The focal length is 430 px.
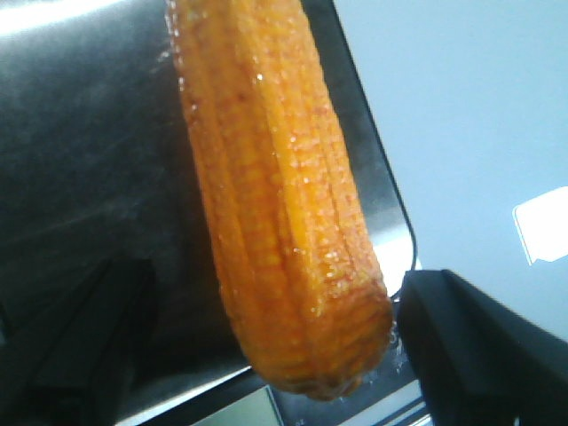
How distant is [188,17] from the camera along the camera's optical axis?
0.111 metres

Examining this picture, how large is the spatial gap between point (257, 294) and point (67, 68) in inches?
3.60

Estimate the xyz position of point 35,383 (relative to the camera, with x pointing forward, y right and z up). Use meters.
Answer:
(0.069, -0.039, -0.030)

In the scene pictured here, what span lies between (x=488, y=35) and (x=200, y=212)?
7.37 inches

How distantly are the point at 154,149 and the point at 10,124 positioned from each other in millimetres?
41

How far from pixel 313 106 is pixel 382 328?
6.0 cm

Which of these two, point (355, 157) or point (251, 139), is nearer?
point (251, 139)

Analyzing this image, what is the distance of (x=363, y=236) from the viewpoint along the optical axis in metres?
0.117

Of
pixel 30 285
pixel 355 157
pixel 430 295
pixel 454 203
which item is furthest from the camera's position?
pixel 454 203

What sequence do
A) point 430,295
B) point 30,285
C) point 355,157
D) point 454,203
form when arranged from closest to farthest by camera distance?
point 430,295
point 30,285
point 355,157
point 454,203

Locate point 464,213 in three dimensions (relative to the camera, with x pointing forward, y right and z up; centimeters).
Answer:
(22.1, 9.1, -1.0)

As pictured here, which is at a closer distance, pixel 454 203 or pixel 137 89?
pixel 137 89

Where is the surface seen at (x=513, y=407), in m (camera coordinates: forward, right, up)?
(0.072, 0.038, -0.035)

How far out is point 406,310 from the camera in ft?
0.340

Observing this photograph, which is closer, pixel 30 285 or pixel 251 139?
pixel 251 139

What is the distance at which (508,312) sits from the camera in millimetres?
84

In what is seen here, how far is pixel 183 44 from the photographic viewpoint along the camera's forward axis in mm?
112

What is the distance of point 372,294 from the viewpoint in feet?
0.363

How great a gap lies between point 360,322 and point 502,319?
0.035m

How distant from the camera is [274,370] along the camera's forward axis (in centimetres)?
10.5

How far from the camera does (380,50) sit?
213 mm

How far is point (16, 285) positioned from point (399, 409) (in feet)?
0.479

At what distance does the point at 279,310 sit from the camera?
10.4 centimetres
